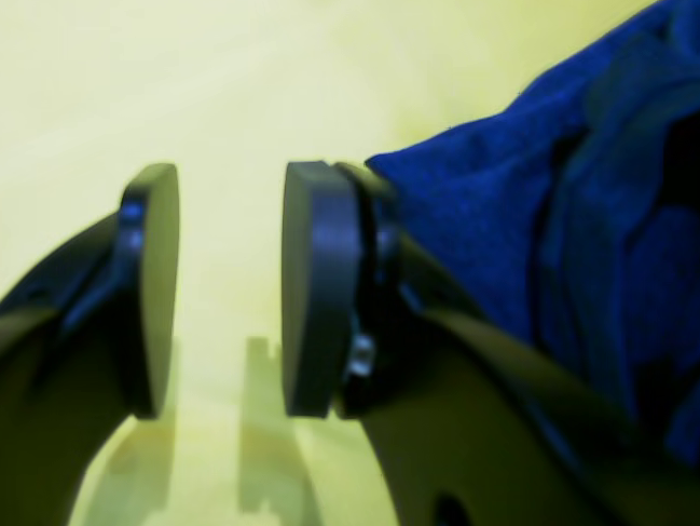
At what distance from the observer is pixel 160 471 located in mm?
176

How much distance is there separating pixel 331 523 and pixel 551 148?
13.9 centimetres

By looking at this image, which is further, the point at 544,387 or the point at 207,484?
the point at 207,484

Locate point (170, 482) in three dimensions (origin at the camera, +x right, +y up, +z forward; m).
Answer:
(-0.055, -0.068, 0.176)

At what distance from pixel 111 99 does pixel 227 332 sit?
95 mm

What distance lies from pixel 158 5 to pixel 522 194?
0.489ft

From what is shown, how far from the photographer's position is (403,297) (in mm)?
87

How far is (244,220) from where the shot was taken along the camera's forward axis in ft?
0.651

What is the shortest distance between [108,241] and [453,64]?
0.556 feet

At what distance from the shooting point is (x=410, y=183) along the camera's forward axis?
20.0cm

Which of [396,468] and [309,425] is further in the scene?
[309,425]

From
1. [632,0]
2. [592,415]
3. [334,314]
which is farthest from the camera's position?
[632,0]

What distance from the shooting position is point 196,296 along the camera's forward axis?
19.0cm

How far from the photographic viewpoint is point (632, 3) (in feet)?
0.784

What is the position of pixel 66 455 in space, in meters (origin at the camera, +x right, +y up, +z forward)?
(-0.041, -0.028, 0.080)

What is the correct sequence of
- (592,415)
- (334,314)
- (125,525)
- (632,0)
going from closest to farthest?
(592,415) → (334,314) → (125,525) → (632,0)

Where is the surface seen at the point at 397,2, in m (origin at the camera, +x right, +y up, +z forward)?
(0.017, 0.099, 0.226)

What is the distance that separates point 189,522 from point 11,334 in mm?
126

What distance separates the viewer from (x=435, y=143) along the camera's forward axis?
207mm

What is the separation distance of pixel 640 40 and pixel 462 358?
7.36 inches

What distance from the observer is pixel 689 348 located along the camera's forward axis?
0.183 m

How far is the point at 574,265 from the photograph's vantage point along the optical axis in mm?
180

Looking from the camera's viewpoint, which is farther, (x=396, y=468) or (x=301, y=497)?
(x=301, y=497)
